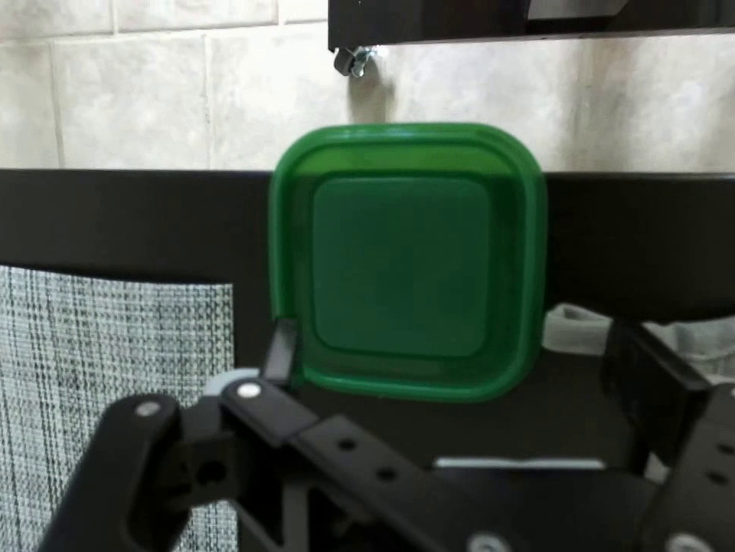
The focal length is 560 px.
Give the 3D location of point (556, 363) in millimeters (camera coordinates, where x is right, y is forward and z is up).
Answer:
(59, 180, -27)

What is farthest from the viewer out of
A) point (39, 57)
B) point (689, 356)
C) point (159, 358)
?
point (39, 57)

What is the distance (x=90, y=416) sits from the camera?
0.713 feet

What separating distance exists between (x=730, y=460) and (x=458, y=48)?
853 mm

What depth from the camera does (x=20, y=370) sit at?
8.63 inches

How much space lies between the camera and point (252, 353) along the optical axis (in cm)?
20.1

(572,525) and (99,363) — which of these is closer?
(572,525)

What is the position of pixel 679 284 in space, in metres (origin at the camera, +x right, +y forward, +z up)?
(0.092, 0.170, -0.002)

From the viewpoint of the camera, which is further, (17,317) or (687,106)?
(687,106)

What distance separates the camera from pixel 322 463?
0.087 metres

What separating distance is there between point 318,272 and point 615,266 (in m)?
0.092

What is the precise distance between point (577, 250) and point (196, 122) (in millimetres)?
910

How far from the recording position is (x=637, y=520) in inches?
3.36

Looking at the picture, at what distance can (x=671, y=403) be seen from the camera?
0.131 m

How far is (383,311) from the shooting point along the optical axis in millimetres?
186

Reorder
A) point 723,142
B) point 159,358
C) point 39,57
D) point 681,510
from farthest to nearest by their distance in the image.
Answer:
point 39,57 > point 723,142 > point 159,358 > point 681,510

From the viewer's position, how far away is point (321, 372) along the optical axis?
0.640ft

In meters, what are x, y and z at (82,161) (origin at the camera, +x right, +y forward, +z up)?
(-0.534, 1.033, 0.215)

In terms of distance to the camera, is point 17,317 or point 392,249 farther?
point 17,317

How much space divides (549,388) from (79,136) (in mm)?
1071

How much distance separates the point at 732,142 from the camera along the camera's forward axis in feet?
2.644

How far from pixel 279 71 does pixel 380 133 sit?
0.811m

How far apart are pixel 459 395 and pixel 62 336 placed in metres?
0.150
